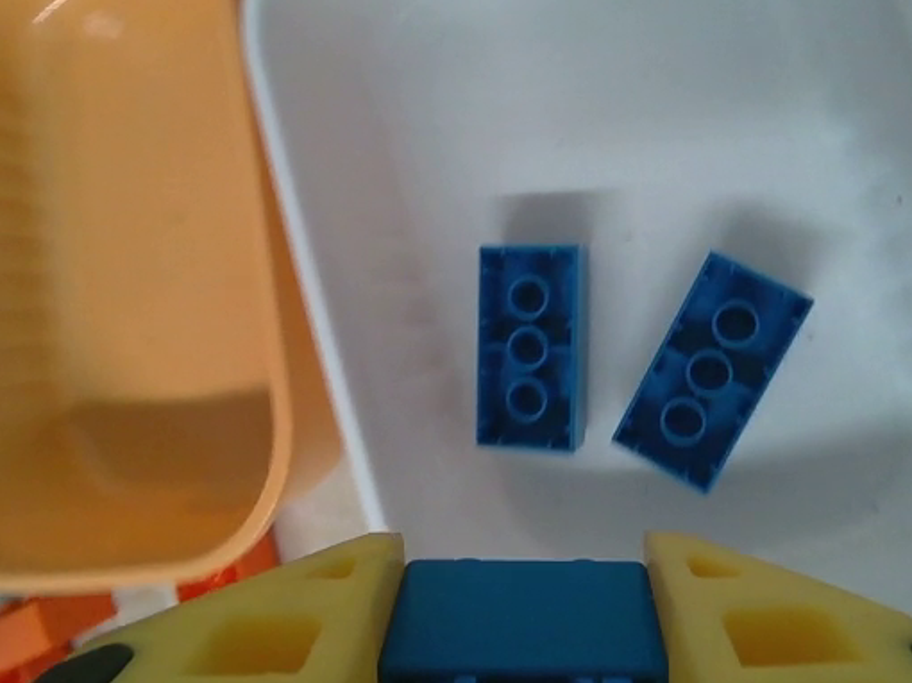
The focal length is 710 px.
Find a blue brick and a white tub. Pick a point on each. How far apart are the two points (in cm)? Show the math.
Blue brick: at (521, 637), depth ≈ 7.4 cm
White tub: at (657, 83), depth ≈ 22.8 cm
Offset in the image plane ≈ 11.7 cm
Depth offset = 22.8 - 7.4 = 15.4 cm
Straight-line distance = √(offset in the image plane² + depth offset²) = √(11.7² + 15.4²) = 19.3 cm
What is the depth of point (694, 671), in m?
0.063
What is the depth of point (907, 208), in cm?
18.1
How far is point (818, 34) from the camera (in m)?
0.206
